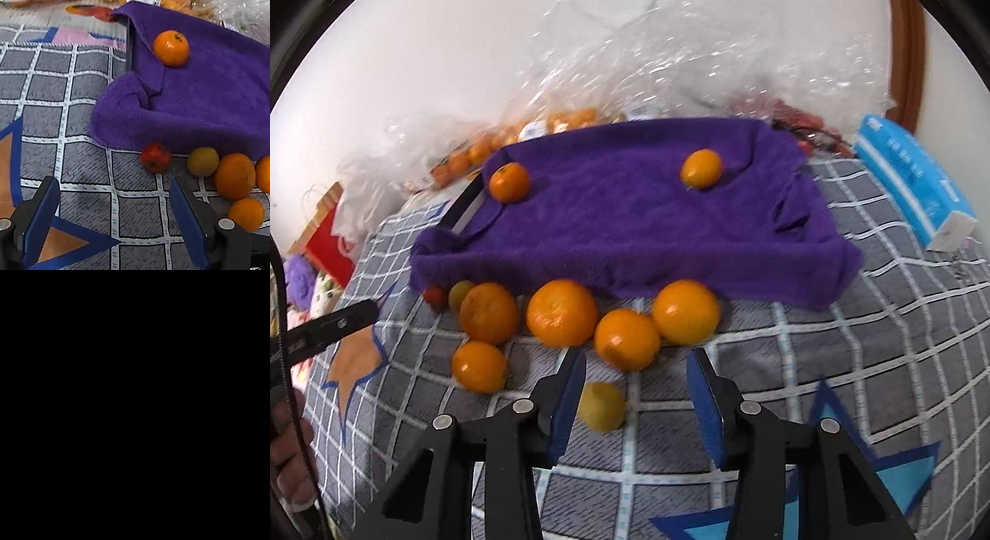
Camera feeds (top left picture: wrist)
**Depth of the yellow-green fruit located at 203,161 from the viewer?**
0.169 m.

**is the red fruit located at 155,157 over 0.01 m wide**
Yes.

**Depth estimate for the red fruit located at 155,157, please.**
0.166 m.

